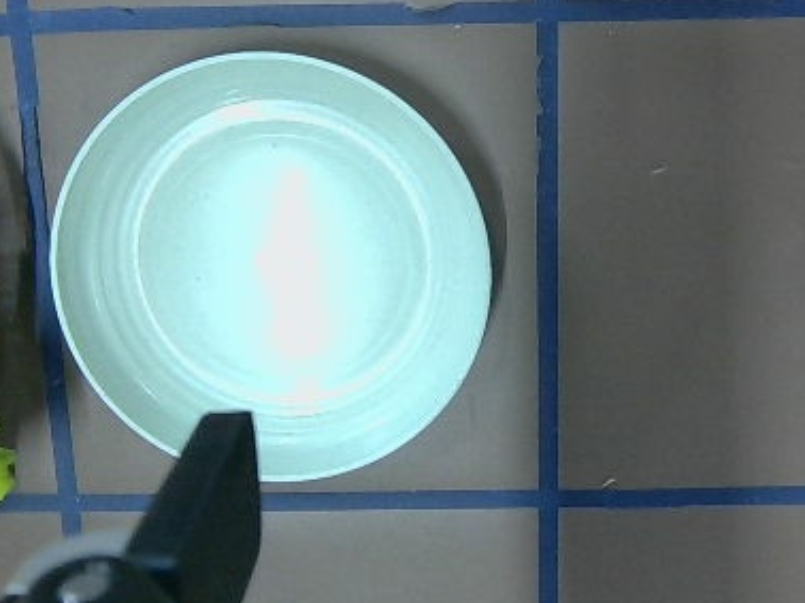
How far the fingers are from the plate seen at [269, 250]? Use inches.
Around 13 in.
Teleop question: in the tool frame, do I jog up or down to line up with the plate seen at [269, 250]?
Down.
